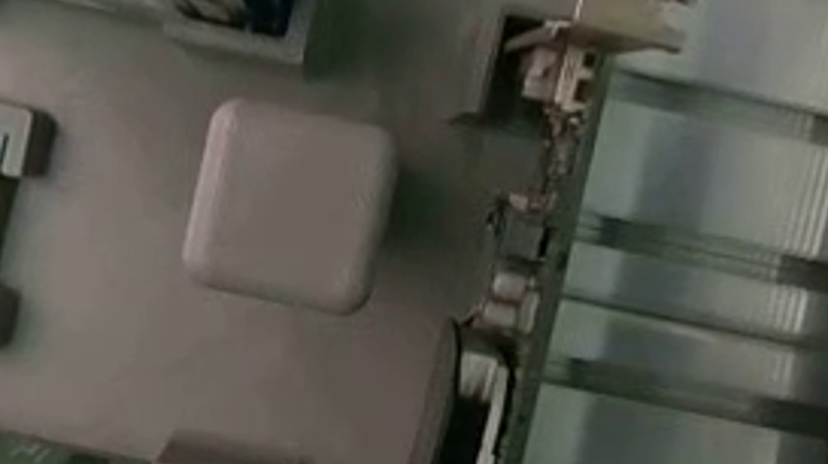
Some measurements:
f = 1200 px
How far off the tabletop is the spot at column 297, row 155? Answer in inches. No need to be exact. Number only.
6
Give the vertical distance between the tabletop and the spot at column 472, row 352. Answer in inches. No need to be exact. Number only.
3
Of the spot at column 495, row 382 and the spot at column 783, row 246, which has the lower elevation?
spot at column 783, row 246
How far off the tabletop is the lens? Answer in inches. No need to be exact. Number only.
13
